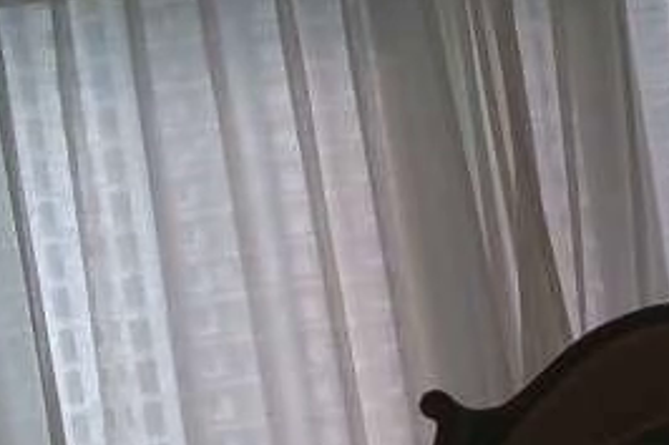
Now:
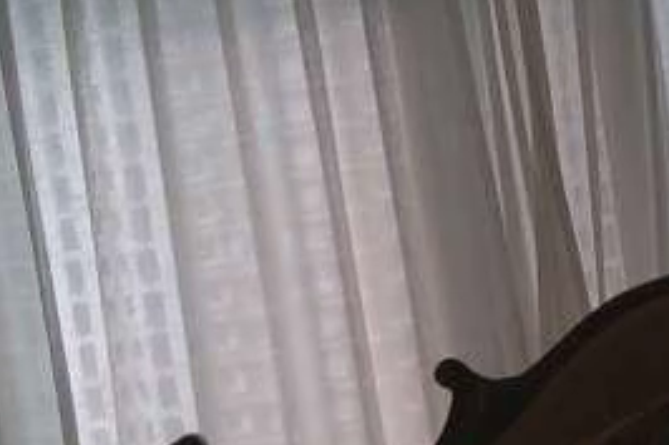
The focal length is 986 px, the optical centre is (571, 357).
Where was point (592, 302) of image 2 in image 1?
[573, 330]
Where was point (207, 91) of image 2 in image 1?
[196, 128]
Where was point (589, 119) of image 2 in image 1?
[570, 153]
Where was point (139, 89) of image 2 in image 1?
[130, 126]
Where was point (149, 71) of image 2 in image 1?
[140, 109]
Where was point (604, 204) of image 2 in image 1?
[585, 236]
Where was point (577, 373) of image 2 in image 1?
[558, 402]
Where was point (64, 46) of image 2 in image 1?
[56, 85]
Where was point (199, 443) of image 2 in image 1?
out of view
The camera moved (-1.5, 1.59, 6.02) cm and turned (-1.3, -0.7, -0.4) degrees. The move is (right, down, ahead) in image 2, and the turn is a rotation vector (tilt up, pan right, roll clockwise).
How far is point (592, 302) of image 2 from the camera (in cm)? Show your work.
In image 1: (573, 330)
Lens distortion: small
With the camera's turn undone = (573, 330) rotated by (1.3, 0.7, 0.4) degrees = (585, 308)
Disparity in x = 585 - 592 = -7 px, too small to triangulate
Estimated depth: about 251.9 cm
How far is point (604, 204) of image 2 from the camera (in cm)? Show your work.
In image 1: (585, 236)
Lens distortion: small
With the camera's turn undone = (585, 236) rotated by (1.3, 0.7, 0.4) degrees = (598, 213)
Disparity in y = 213 - 204 = 9 px, too small to triangulate
Estimated depth: about 256.4 cm
